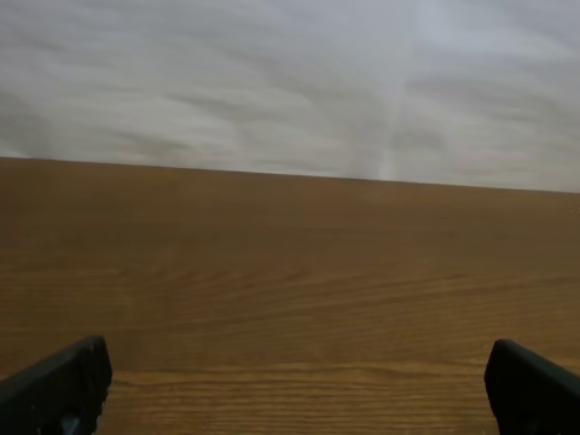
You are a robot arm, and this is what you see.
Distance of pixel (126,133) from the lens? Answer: around 59.1 centimetres
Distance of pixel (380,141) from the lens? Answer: around 64.9 centimetres
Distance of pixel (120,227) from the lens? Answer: around 45.9 centimetres
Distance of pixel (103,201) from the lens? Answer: around 50.9 centimetres
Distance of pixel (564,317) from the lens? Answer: around 40.9 centimetres
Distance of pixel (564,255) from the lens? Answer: around 52.8 centimetres
